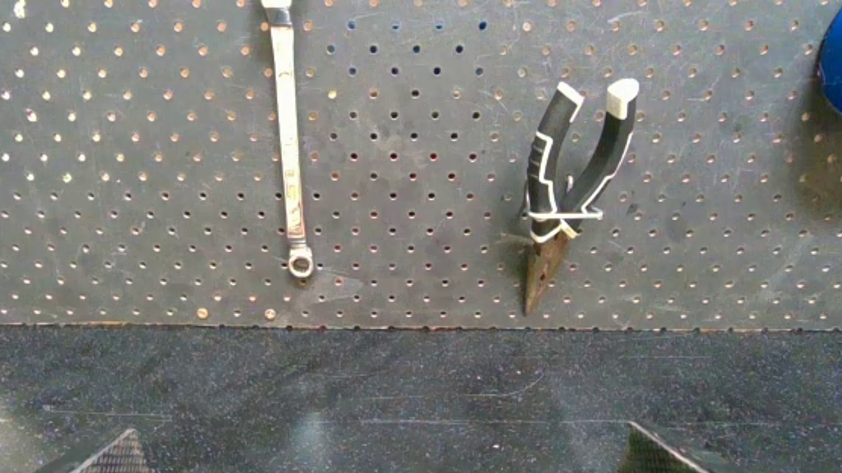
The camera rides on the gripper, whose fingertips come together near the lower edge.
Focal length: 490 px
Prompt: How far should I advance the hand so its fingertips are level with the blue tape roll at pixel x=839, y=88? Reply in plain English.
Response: Roughly 25.3 centimetres ahead of the tips.

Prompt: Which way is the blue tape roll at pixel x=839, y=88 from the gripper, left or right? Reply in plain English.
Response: right

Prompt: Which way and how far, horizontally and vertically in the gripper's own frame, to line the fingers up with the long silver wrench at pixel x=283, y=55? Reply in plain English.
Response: Move 6.7 centimetres left and 6.0 centimetres up.

